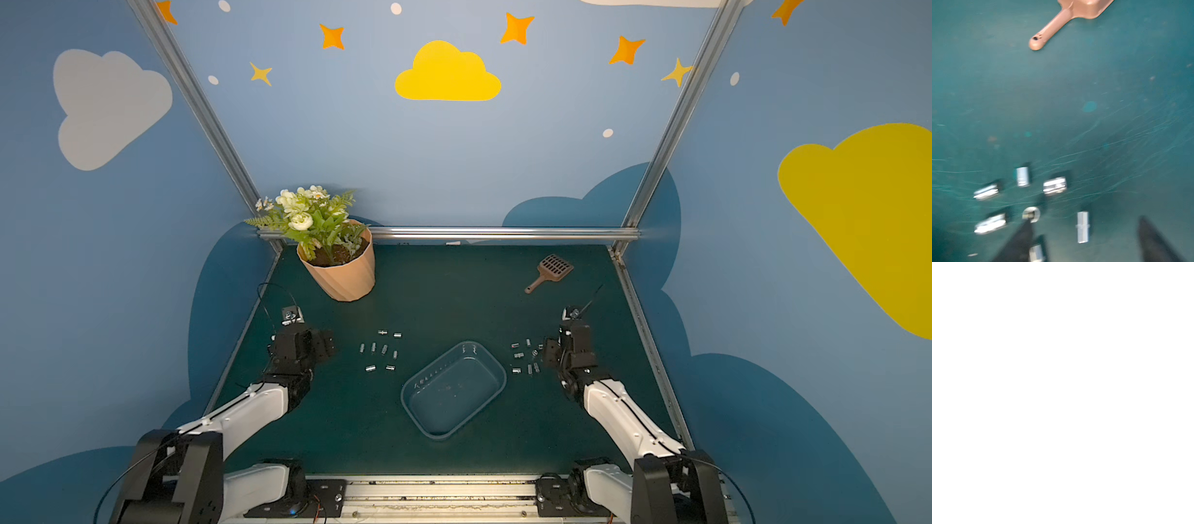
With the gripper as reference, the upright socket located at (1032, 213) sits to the left.
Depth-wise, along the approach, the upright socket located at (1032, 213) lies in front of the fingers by 2.5 inches.
